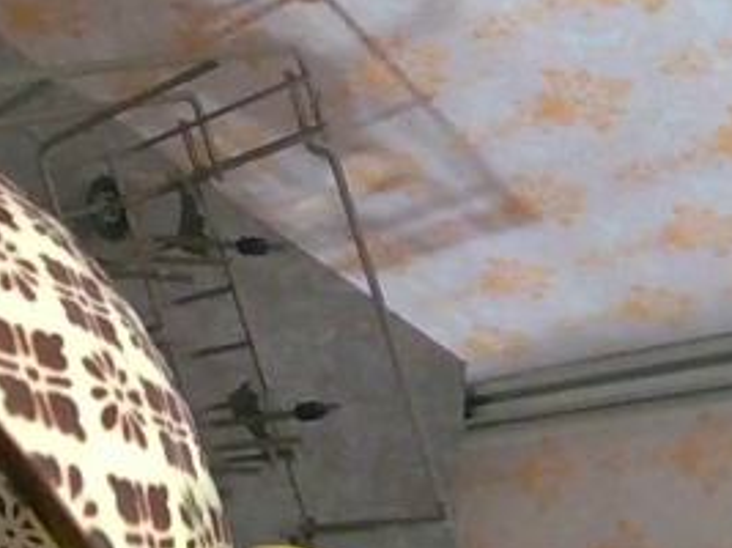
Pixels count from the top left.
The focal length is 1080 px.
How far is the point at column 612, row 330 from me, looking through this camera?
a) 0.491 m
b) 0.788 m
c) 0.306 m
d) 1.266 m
b
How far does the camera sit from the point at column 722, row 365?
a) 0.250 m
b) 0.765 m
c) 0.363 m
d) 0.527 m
b
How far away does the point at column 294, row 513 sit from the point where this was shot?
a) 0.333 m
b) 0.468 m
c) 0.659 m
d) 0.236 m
c
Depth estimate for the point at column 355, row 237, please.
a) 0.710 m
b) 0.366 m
a
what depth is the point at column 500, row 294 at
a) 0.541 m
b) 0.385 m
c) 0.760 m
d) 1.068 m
c
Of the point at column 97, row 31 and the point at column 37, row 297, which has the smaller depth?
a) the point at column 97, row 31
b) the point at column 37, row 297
b
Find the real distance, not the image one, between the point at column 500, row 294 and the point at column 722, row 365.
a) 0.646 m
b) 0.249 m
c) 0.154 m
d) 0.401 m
c
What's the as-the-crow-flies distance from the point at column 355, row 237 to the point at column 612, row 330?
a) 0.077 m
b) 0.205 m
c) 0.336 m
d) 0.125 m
b
